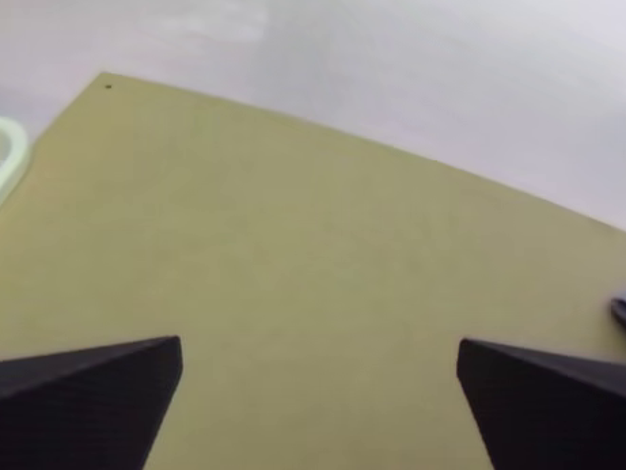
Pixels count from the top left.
point-to-point distance the spot at (306, 269)–the spot at (264, 304) (m)	0.046
deeper of the spot at (145, 283) and the spot at (338, 218)	spot at (338, 218)
farther from camera (the spot at (264, 304) vs the spot at (421, 231))	spot at (421, 231)
